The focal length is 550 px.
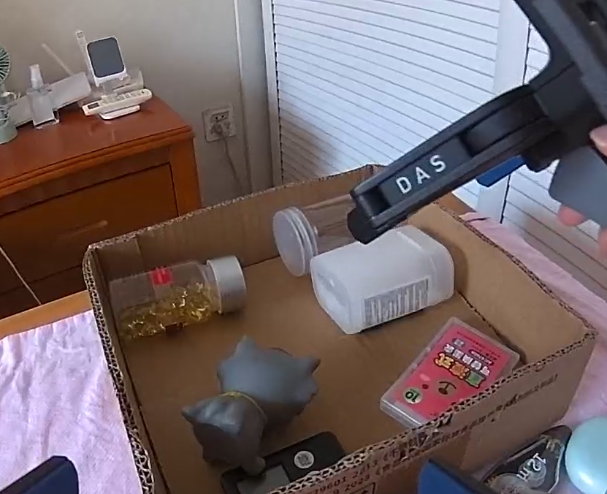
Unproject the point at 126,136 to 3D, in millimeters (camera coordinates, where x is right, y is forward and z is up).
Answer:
(-303, 902, 200)

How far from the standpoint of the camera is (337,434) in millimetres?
298

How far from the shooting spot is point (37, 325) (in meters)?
0.408

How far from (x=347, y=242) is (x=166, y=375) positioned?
0.171 m

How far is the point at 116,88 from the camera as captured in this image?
3.439ft

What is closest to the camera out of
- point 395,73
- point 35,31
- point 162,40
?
point 395,73

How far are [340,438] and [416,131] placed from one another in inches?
29.05

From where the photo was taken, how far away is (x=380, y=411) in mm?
312

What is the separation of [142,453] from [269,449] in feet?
0.292

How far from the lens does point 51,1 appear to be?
1027 millimetres

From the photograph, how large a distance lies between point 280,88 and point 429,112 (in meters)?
0.553

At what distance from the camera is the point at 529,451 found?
29.3 centimetres

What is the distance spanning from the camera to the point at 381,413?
0.310 m

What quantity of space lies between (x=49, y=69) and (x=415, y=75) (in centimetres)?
78.5

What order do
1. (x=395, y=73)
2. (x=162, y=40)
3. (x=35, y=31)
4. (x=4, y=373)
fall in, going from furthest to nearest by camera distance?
1. (x=162, y=40)
2. (x=35, y=31)
3. (x=395, y=73)
4. (x=4, y=373)

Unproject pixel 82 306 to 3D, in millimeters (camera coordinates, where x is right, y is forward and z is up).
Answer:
(-185, 429, -47)

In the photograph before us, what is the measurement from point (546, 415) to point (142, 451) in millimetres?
229

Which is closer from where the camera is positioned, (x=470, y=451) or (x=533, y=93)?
(x=533, y=93)

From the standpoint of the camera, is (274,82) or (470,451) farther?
(274,82)

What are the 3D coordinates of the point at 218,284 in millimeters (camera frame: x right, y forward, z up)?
(-58, 370, -25)

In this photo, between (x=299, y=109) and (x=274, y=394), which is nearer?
(x=274, y=394)

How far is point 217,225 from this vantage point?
420 mm

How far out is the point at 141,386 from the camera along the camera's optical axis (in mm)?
338
